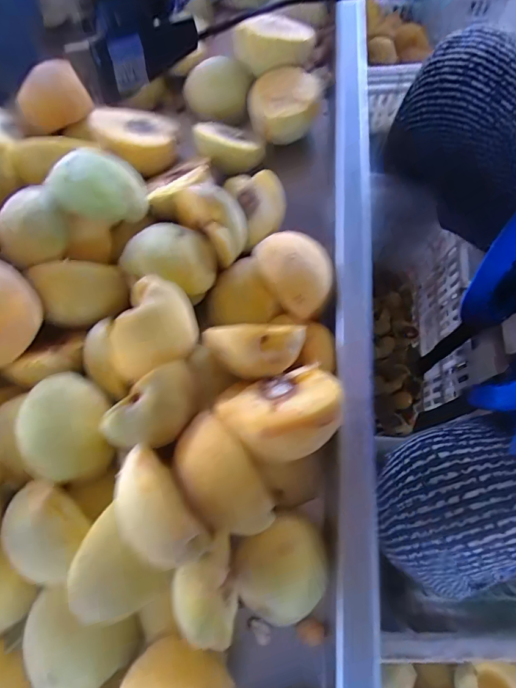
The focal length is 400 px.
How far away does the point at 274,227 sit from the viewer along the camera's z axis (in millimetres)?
320

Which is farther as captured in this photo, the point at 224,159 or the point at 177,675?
the point at 224,159

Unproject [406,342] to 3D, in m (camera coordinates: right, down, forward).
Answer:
(0.251, -0.002, 0.666)

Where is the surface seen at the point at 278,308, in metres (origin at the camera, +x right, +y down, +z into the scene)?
(0.015, -0.026, 0.300)

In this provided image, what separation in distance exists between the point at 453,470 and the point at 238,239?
0.22m

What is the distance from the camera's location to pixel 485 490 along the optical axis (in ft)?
0.81

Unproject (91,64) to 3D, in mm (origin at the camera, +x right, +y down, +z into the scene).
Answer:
(-86, -145, 207)

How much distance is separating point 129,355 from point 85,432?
0.05m

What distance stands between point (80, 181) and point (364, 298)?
8.32 inches

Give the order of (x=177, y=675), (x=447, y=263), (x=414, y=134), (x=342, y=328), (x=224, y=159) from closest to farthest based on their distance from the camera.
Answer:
(x=177, y=675)
(x=342, y=328)
(x=224, y=159)
(x=414, y=134)
(x=447, y=263)

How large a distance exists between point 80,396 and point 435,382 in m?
0.50

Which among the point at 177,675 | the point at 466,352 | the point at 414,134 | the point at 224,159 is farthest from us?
the point at 466,352

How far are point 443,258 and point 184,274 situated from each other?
449mm

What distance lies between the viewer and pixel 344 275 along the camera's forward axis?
287 mm

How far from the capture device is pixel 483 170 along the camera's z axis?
15.92 inches

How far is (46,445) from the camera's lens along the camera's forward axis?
22.6cm

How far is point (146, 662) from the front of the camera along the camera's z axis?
0.22 metres

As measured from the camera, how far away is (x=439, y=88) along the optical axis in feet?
1.23

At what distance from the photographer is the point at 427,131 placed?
0.42 meters

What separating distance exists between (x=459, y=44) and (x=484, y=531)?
1.378 feet

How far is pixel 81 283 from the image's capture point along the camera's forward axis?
0.28 metres

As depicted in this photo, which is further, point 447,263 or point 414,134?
point 447,263
